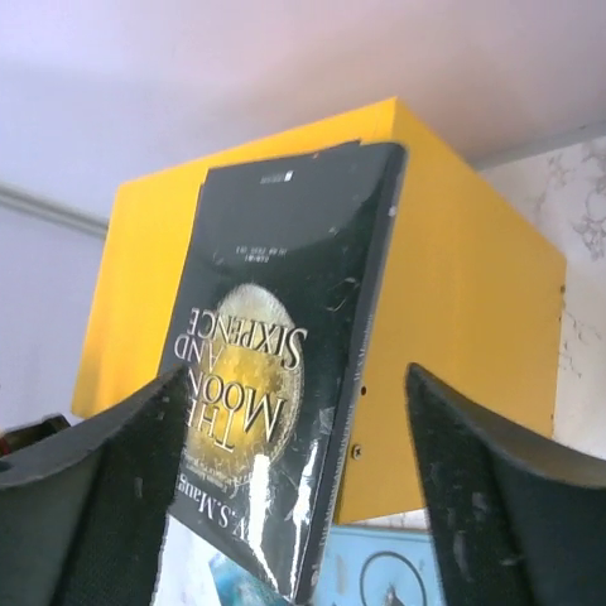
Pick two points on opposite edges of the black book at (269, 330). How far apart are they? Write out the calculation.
Real size ≈ 21.6 cm
Edges: (222, 550), (308, 154)
Size in pixels = √((308 − 222)² + (550 − 154)²) = 405 px
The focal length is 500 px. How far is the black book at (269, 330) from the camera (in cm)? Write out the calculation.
Distance = focal length × real size / size in pixels = 500 × 21.6 / 405 = 26.7 cm
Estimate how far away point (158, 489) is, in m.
0.115
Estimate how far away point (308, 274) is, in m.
0.255
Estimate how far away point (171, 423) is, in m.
0.127
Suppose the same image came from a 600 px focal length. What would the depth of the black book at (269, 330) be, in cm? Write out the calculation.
Distance = focal length × real size / size in pixels = 600 × 21.6 / 405 = 32.0 cm
